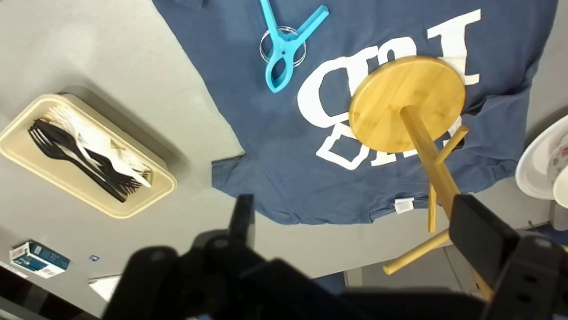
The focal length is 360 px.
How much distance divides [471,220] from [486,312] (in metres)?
0.071

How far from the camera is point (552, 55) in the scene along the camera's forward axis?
1.638 ft

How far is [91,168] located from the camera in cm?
57.3

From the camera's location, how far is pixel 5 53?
1.510ft

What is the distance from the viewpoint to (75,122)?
513 millimetres

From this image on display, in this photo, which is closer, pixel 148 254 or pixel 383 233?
pixel 148 254

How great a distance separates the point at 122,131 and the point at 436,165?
43.4 centimetres

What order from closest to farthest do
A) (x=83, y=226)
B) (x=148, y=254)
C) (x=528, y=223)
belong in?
(x=148, y=254)
(x=83, y=226)
(x=528, y=223)

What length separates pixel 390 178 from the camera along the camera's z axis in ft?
2.122

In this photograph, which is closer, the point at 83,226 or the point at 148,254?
the point at 148,254

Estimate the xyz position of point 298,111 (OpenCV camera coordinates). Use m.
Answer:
(0.021, -0.072, 0.541)

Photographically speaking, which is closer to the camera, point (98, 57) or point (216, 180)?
point (98, 57)

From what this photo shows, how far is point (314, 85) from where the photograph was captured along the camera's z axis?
511mm

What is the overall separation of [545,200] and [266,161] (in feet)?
1.857

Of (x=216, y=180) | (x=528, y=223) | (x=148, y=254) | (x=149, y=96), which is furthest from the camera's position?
(x=528, y=223)

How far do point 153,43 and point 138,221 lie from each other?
38.4 centimetres

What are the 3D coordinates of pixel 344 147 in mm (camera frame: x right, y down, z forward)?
(99, -20, 596)

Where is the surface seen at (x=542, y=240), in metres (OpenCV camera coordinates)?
(0.082, 0.025, 0.116)

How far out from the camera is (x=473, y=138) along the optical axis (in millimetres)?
574

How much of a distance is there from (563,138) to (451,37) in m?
0.267

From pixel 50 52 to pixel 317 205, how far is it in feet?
1.590

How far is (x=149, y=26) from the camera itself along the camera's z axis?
1.459ft

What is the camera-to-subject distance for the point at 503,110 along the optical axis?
534 mm
